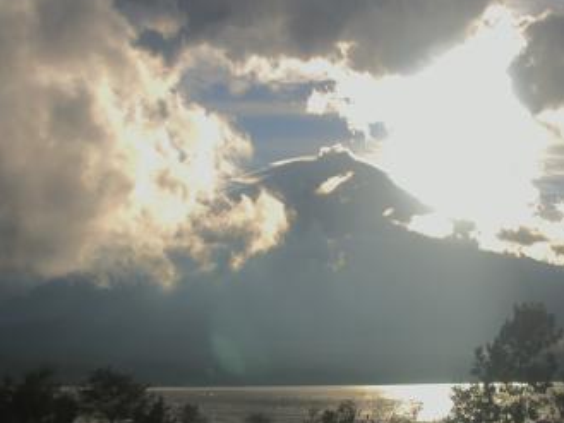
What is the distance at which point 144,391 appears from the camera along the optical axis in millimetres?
71243

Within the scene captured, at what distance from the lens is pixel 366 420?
74436 mm

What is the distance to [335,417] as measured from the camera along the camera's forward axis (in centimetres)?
6505

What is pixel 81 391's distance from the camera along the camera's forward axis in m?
68.2

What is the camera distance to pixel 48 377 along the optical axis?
189 ft
